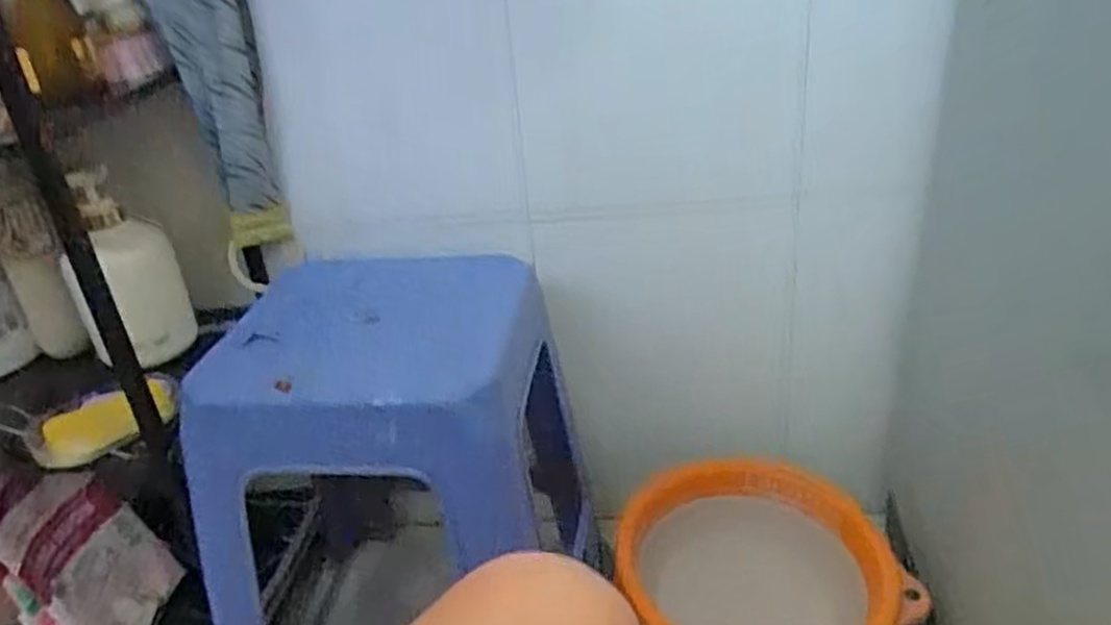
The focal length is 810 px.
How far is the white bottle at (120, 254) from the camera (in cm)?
77.8
